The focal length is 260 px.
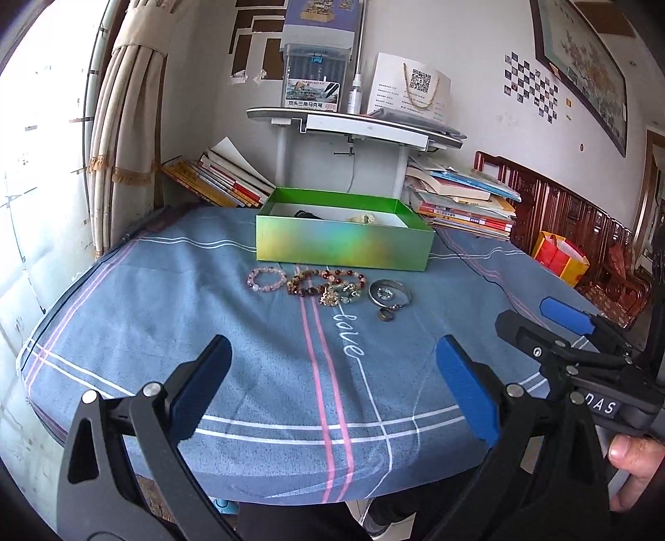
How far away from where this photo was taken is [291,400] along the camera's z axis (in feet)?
0.610

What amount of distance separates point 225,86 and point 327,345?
729 millimetres

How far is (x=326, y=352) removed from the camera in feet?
0.787

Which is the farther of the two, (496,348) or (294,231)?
(294,231)

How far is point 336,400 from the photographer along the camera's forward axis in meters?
0.190

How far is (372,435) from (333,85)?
63.8 cm

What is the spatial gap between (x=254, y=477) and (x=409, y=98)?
76.0cm

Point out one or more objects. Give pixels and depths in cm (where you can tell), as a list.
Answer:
- ring [385, 314]
- pink bracelet [266, 280]
- green box [342, 247]: 37.9 cm
- worktop [137, 316]: 23.3 cm
- bangle [390, 292]

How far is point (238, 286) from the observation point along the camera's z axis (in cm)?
31.6

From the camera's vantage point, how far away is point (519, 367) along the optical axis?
0.740ft

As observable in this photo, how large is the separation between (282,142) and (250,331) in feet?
1.740

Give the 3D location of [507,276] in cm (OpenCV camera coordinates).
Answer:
(35.8, 2.5, 43.2)

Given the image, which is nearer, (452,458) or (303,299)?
(452,458)

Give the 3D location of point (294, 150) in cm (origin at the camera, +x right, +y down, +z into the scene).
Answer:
(-11.1, -33.4, 69.0)

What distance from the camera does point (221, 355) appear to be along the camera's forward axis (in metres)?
0.096

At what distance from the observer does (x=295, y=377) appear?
0.207 meters

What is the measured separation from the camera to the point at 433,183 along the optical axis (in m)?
0.563

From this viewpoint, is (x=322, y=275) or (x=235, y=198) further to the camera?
(x=235, y=198)
